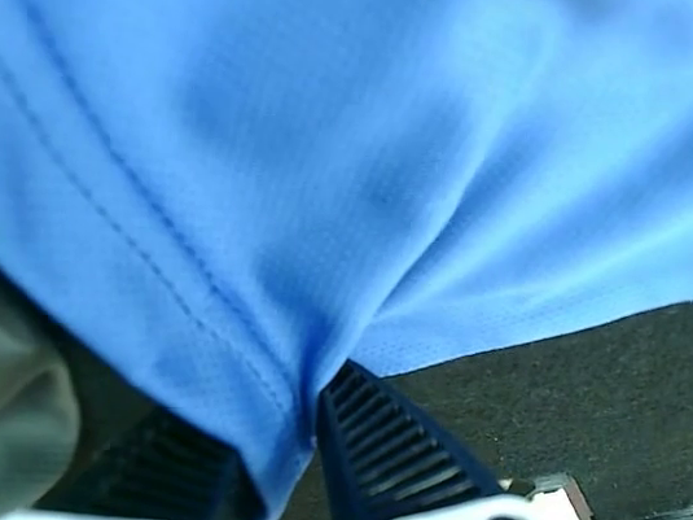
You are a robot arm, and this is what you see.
Can you tell how far the blue shirt at (x=372, y=148) is from the camera?
9.7 centimeters
Quick sanity check: point (x=194, y=218) more than 5 centimeters out from the camera? (Y/N)
Y
What's the distance to point (x=645, y=138) from the camera position?
11.1 centimeters
What's the z-distance of point (x=197, y=436) from the camera?
9.5 centimeters
